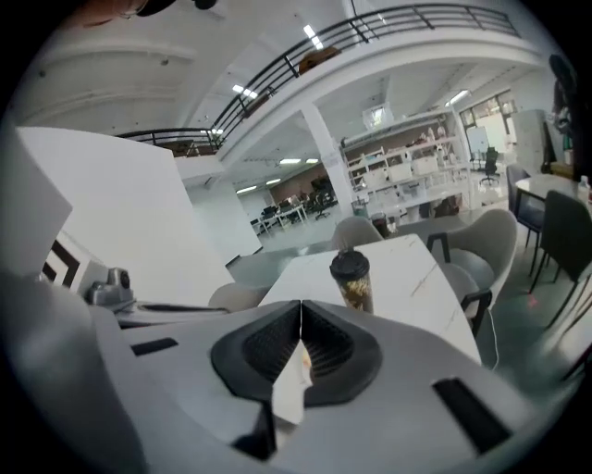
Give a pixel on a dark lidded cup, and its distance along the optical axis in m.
column 351, row 278, 0.26 m

